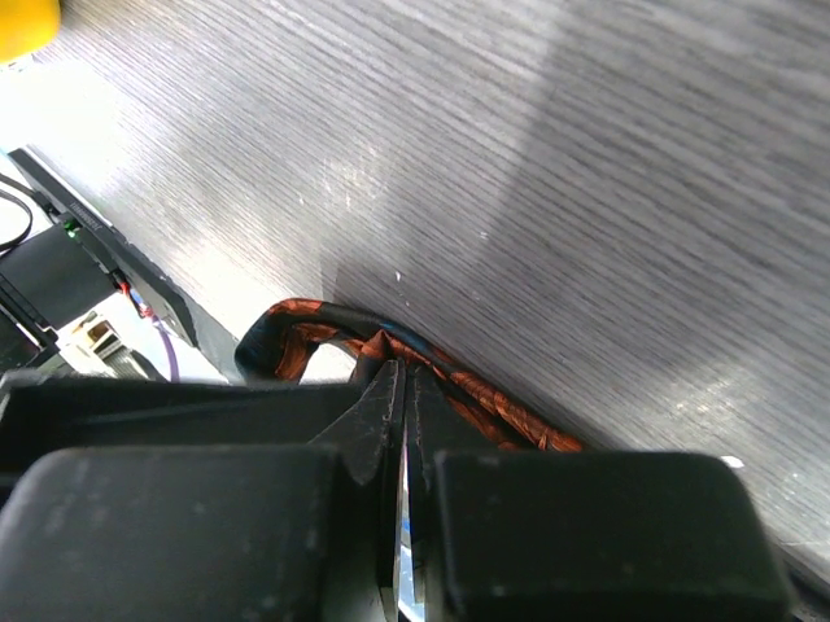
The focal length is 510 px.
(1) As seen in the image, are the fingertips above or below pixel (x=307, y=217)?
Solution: Below.
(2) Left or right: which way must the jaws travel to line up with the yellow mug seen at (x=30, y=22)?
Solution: Left.
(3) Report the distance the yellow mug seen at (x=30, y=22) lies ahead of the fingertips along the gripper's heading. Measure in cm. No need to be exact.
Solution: Around 8 cm.
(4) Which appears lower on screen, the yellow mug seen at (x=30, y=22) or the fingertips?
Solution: The fingertips.
